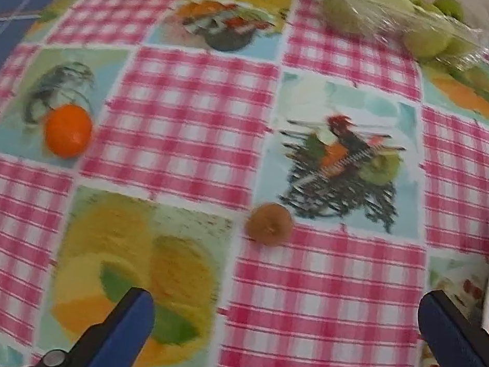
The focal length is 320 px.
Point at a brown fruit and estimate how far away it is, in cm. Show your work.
Location: (268, 226)
Edges: (249, 217), (291, 231)
Apparent span = √((291 − 249)² + (231 − 217)²) = 44 px
Actual span ≈ 2.5 cm
Distance = focal length × actual span ÷ apparent span = 320 × 2.5 ÷ 44 = 18.2 cm
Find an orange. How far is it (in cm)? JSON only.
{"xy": [69, 125], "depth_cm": 17.6}
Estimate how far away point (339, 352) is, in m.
0.177
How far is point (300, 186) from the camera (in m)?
0.213
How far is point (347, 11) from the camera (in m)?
0.240
